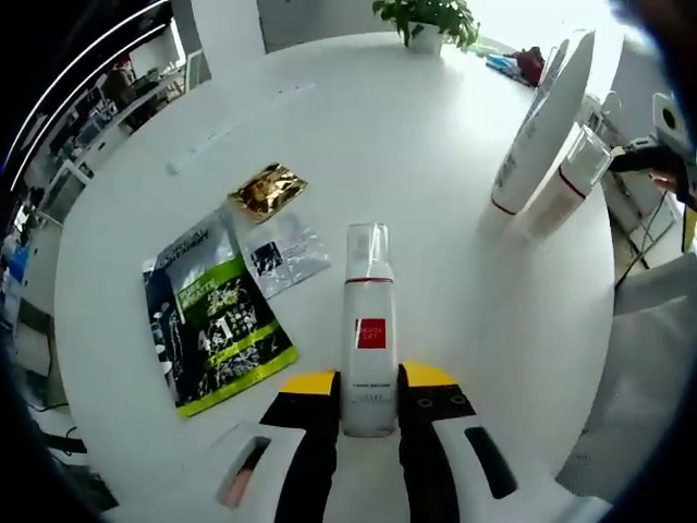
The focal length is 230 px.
- Distance of the spot at pixel x=410, y=223 from the lens?
- 18.2 centimeters
- Work out which of the spot at pixel x=443, y=202 and the spot at pixel x=376, y=270 is closer to the camera.
- the spot at pixel x=376, y=270
- Tell me if the spot at pixel x=320, y=374 is beyond 20 centimeters from the camera. (yes/no)
- no
- Please tell me the depth of the spot at pixel x=515, y=353 as seen from the camera.
- 13.0 centimeters
- Is the spot at pixel x=522, y=147 in excess of 20 centimeters from the lens? (yes/no)
- no
- Depth reading at the spot at pixel x=548, y=293?
- 14.9 centimeters
- Roughly how far is the spot at pixel x=376, y=270 from the spot at pixel x=548, y=293 in the actual scene?
- 16.5 centimeters
- Distance from the spot at pixel x=410, y=223 to the spot at pixel x=443, y=202?
- 4.4 centimeters
